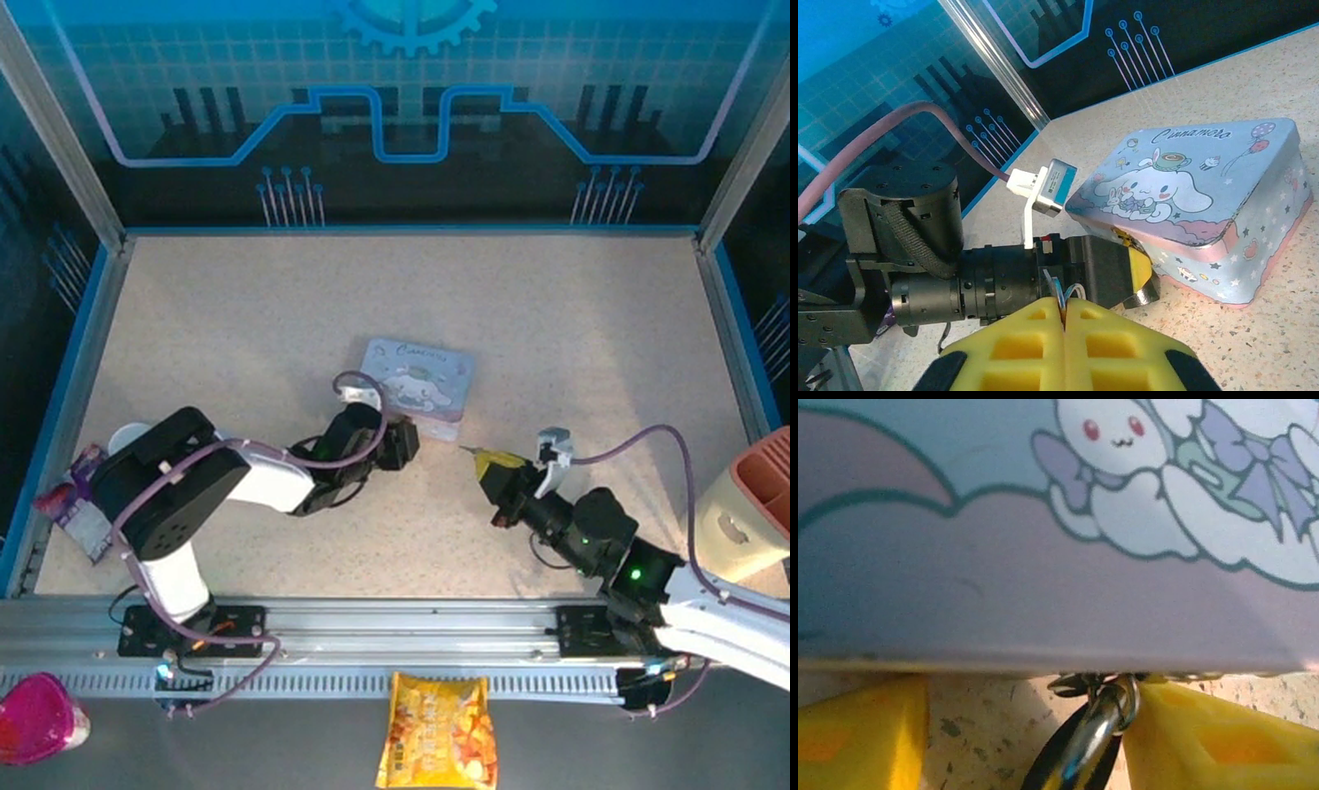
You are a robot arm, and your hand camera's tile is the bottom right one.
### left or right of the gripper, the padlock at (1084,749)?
right

